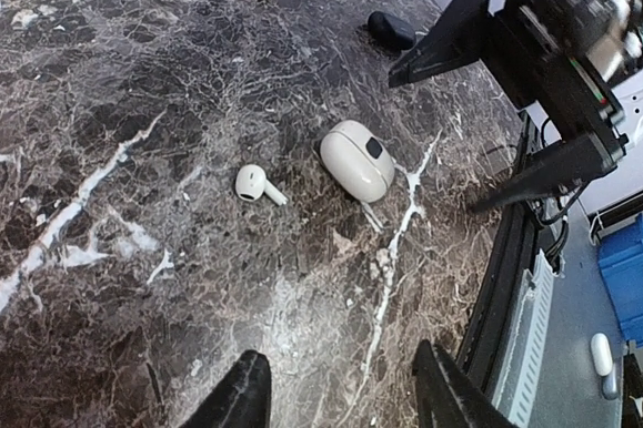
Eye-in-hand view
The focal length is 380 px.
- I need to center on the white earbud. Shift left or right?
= left
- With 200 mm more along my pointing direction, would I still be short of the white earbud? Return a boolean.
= False
